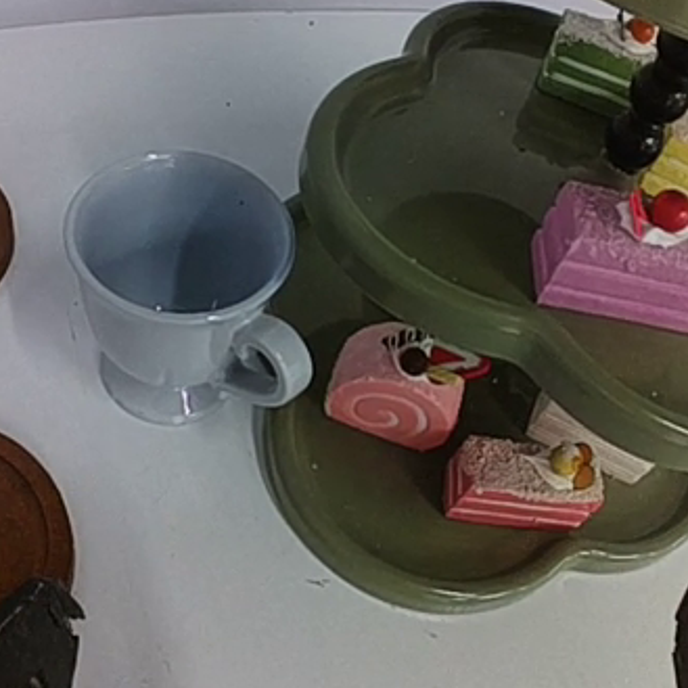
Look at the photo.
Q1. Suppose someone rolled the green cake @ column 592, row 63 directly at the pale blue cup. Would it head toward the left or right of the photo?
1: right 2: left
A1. 2

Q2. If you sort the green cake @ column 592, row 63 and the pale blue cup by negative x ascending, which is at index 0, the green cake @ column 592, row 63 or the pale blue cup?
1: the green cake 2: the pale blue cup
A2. 1

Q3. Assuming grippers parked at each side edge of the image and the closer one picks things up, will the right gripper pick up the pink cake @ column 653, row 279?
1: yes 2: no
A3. 1

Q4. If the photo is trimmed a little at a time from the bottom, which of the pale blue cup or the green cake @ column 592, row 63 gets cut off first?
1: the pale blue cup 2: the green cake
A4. 1

